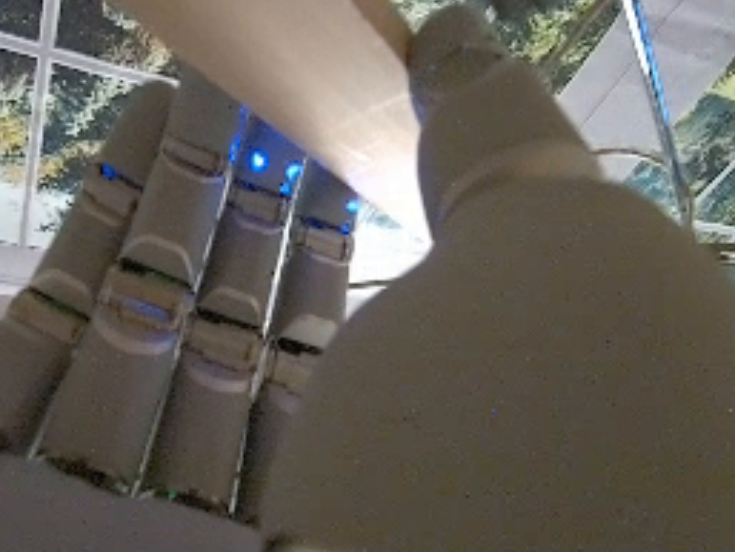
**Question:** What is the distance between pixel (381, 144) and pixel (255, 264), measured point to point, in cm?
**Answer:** About 3.2 centimeters.

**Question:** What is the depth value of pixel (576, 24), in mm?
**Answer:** About 606 millimeters.

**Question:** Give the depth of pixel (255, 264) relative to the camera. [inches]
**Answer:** About 4.8 inches.

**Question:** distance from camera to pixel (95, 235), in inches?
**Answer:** About 4.4 inches.

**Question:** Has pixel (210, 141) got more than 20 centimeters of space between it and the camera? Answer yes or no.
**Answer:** No.

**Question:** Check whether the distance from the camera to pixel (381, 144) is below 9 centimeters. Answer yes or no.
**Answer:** No.

